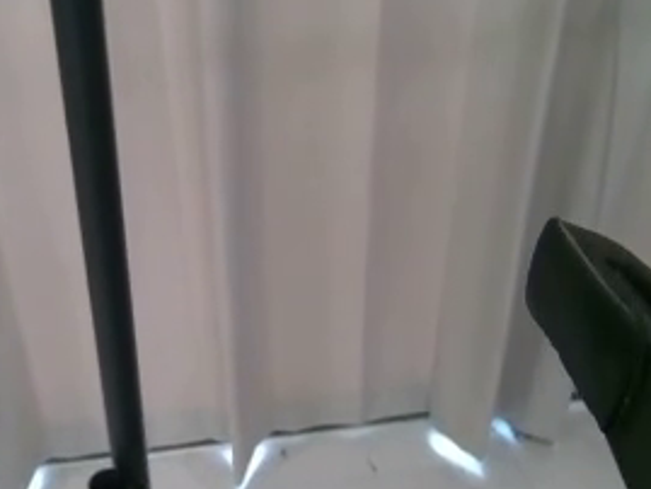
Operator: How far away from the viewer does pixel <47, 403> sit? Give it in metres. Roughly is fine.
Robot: ~1.32 metres
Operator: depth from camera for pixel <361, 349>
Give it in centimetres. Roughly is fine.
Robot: ~141 centimetres
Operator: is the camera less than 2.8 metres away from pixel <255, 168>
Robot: yes
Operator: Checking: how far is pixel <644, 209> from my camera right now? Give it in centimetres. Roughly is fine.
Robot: ~137 centimetres
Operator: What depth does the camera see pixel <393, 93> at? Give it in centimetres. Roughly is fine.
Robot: ~116 centimetres
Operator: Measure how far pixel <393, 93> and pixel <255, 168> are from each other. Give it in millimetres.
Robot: ~220 millimetres
